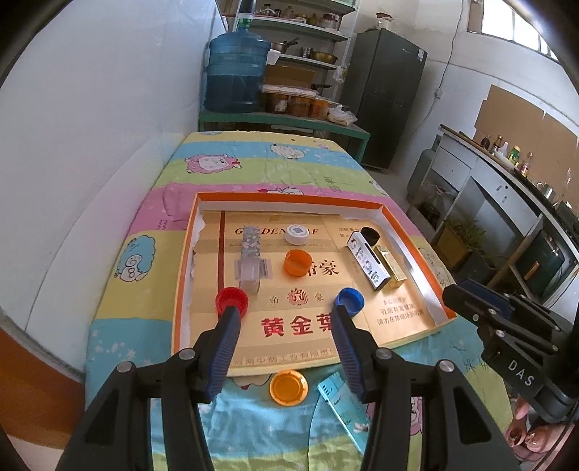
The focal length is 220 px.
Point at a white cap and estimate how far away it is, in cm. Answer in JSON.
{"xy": [296, 234], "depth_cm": 27.7}
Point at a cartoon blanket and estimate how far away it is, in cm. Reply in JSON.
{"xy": [250, 432], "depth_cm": 12.9}
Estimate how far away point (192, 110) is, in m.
0.62
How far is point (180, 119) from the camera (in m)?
0.50
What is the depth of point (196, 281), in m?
0.22
